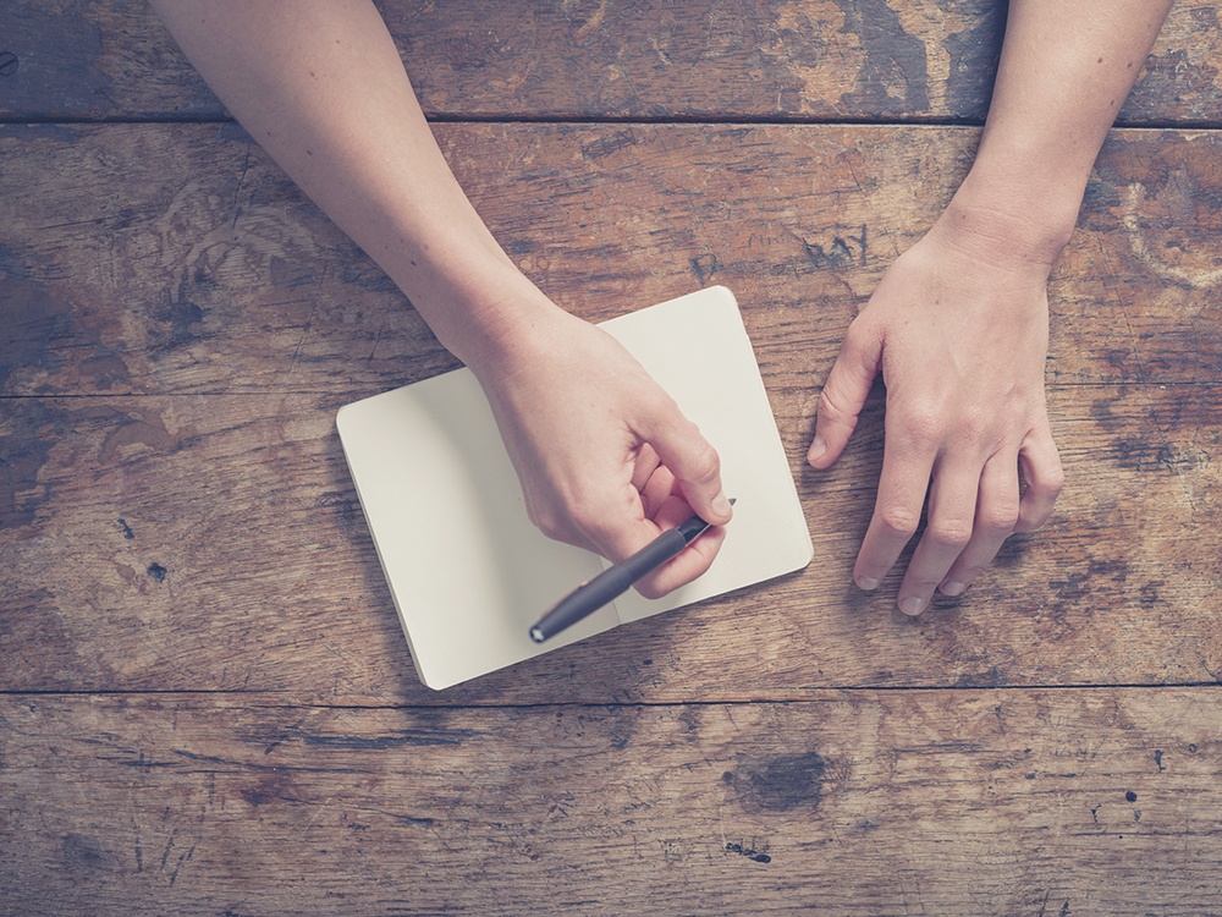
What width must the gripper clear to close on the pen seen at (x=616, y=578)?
1.2 cm
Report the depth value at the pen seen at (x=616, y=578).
54.2 cm
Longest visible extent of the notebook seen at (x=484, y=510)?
19.6 cm
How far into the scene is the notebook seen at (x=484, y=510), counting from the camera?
60.3 cm
